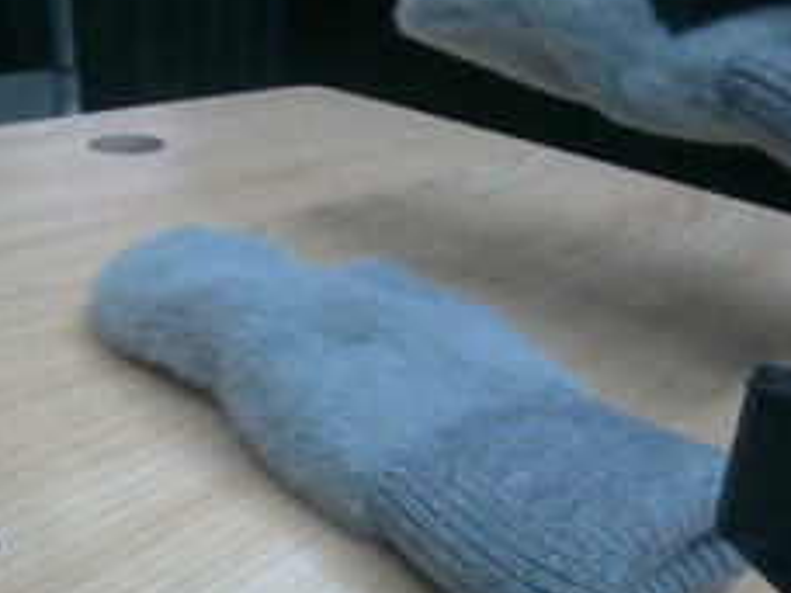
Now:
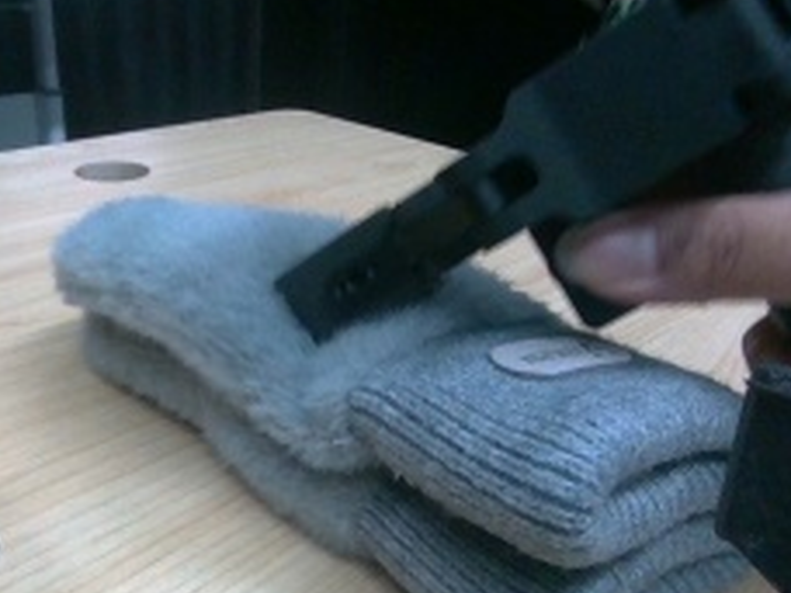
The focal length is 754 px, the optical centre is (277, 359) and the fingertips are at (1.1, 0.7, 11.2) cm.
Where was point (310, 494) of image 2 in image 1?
[322, 470]
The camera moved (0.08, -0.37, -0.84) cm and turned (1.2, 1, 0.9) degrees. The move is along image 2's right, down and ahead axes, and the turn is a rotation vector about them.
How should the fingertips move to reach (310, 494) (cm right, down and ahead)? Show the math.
In image 1: (322, 470)
Lens distortion: small
Without the rotation = (322, 470) rotated by (-1.2, -1, -0.9) degrees = (311, 485)
Disparity in y = 485 - 494 = -9 px, too small to triangulate
Estimated depth ≈ 20.2 cm
Right of the camera = (x - centre x) * depth / focal length = (310 - 277) * 20.2 / 754 = 0.9 cm
Down from the camera = (y - centre y) * depth / focal length = (494 - 359) * 20.2 / 754 = 3.6 cm
From the fingertips = (right, down, depth) - fingertips = (0.9, 3.6, 20.2) - (1.1, 0.7, 11.2) = (-0.2, 2.9, 9.0) cm
Would the fingertips close on that exact spot? no
